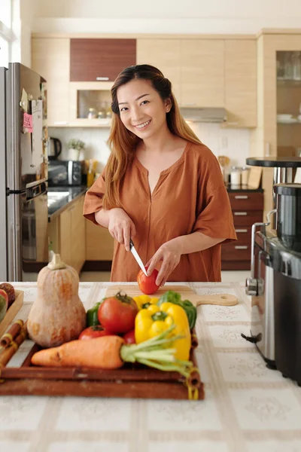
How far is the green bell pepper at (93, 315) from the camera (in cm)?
112.4
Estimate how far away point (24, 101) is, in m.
3.061
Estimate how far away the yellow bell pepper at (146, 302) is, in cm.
116.1
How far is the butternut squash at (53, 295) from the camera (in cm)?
107.6
